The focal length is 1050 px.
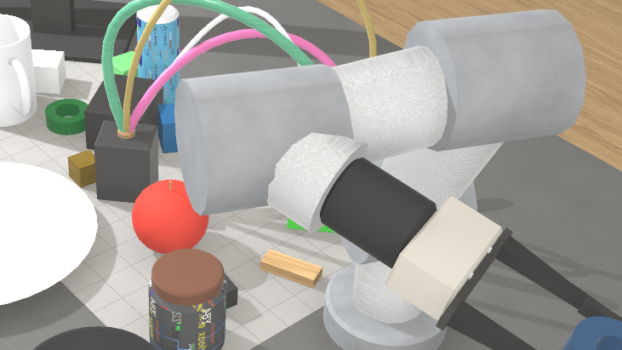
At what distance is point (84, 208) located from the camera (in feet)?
3.90

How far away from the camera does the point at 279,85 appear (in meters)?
0.75

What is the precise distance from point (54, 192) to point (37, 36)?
37.9 centimetres

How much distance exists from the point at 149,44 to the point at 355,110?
0.64 meters

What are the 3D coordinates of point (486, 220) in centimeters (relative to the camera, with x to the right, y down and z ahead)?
(12.6, 3.3, 75.6)

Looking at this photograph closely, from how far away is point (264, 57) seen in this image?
1531 millimetres

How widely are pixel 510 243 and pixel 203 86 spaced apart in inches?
9.75

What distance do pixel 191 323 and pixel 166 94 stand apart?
467 millimetres

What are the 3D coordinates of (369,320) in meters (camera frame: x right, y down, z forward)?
(0.059, 0.146, 1.057)

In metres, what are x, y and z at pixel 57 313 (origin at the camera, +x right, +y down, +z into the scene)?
(-0.260, 0.142, 1.082)

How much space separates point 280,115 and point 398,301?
1.196 ft

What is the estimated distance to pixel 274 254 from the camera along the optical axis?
1162 millimetres

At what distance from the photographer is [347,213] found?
73.2cm

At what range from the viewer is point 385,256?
73.2cm

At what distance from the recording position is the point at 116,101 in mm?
1193

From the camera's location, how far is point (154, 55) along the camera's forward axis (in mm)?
1348

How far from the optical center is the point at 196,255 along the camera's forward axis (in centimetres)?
102.5
